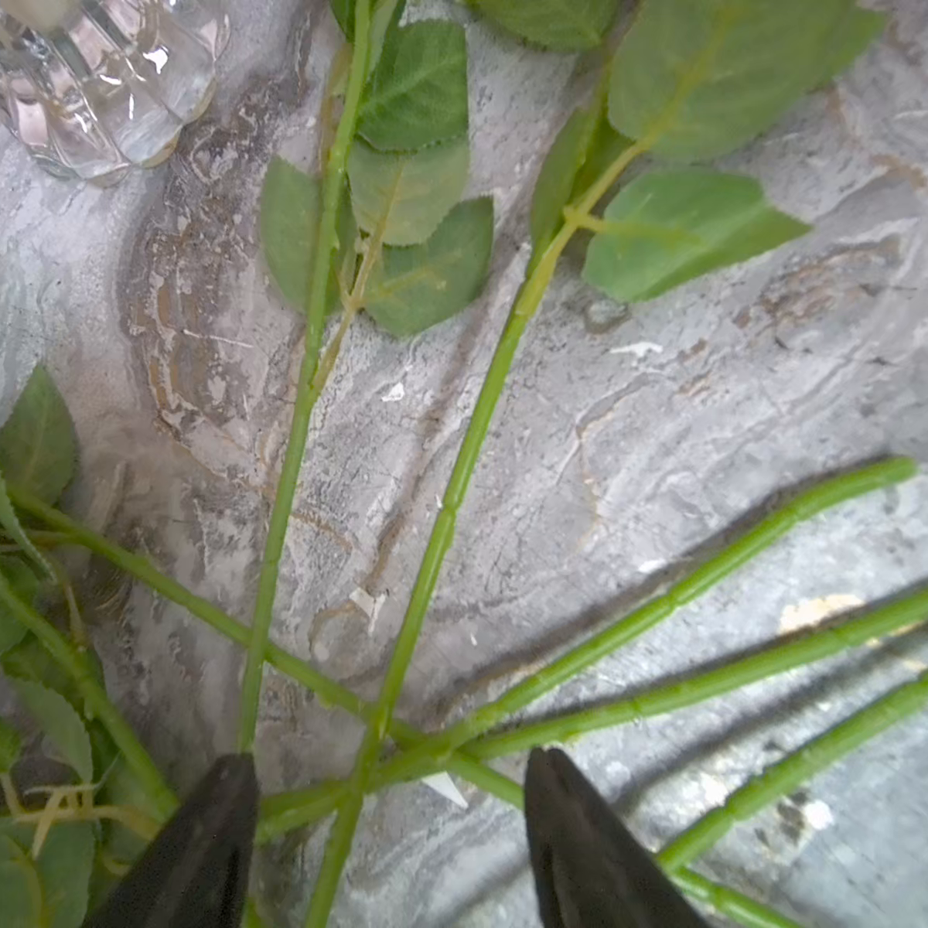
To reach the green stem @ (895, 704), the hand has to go right.
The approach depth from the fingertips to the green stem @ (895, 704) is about 0.024 meters.
